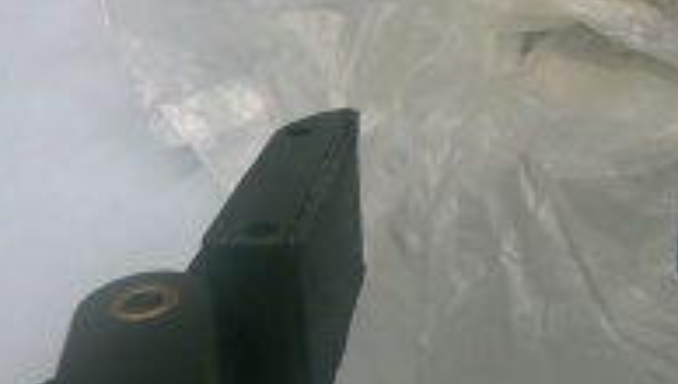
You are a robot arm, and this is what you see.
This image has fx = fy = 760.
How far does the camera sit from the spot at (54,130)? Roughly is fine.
17 centimeters
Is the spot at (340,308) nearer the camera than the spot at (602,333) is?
yes
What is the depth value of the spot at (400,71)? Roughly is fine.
14 centimeters
